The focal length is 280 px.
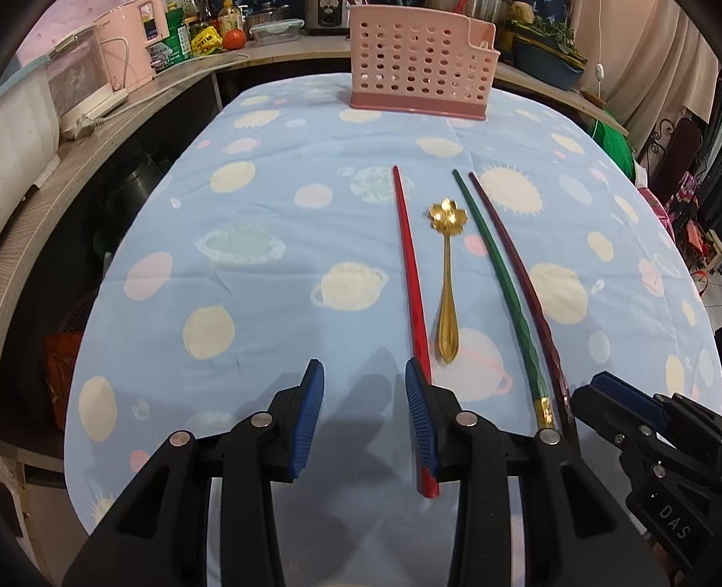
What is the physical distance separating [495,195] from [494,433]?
8.16 inches

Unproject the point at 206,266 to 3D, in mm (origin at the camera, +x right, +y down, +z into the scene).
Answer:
(-106, -19, 173)

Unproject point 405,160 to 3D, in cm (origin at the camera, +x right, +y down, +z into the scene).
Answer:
(4.0, -12.1, 23.6)

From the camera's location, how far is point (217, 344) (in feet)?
0.475

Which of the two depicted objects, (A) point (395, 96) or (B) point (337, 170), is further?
(A) point (395, 96)

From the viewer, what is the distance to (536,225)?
0.646 feet

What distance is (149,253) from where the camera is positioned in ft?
0.595

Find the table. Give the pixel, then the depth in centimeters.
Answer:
[253,232], 18.9 centimeters

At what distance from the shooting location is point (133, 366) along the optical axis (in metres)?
0.134

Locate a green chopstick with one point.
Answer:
(503, 273)

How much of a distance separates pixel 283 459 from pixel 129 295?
7.30 inches

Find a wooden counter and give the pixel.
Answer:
[78,145]

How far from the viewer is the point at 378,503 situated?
0.343 feet

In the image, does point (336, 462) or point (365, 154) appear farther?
point (365, 154)

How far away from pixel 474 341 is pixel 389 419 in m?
0.063

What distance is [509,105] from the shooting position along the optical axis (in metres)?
0.362

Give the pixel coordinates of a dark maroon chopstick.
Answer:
(524, 283)

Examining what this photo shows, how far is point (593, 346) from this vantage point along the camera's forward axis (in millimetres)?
142

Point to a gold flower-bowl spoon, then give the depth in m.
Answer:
[448,278], 0.169 m

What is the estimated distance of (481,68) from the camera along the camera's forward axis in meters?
0.241

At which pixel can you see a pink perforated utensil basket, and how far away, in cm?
(418, 67), 25.0 cm

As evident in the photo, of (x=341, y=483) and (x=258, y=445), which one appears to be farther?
(x=341, y=483)

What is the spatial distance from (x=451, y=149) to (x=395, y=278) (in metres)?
0.174
